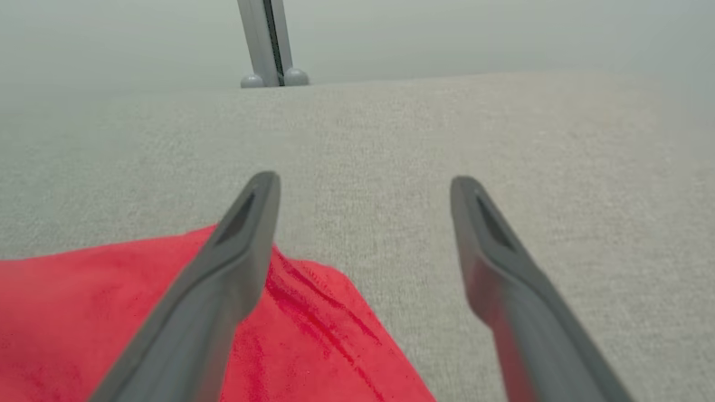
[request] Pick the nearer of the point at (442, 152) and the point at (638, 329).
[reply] When the point at (442, 152) and the point at (638, 329) are compared by distance to the camera, the closer is the point at (638, 329).
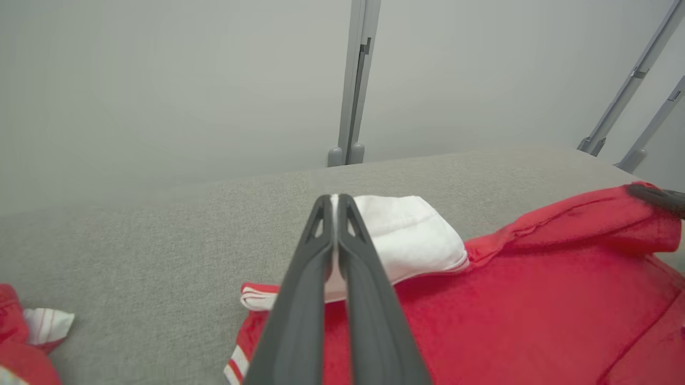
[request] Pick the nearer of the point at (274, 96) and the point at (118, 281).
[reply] When the point at (274, 96) and the point at (118, 281) are compared by distance to the camera, the closer is the point at (118, 281).
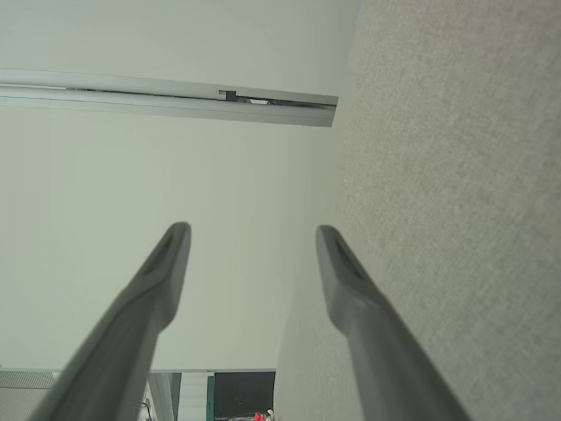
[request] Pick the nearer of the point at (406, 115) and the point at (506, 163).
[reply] When the point at (406, 115) and the point at (506, 163) are compared by distance to the camera, the closer is the point at (506, 163).
